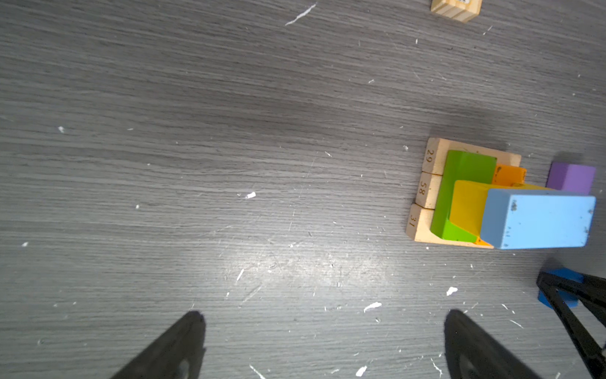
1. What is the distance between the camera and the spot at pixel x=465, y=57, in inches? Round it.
7 in
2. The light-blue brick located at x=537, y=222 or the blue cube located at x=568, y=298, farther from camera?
The blue cube
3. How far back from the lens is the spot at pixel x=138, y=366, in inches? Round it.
3 in
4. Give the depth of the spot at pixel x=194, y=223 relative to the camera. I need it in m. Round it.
0.18 m
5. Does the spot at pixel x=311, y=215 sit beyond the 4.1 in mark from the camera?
Yes
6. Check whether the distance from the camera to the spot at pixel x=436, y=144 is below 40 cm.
Yes
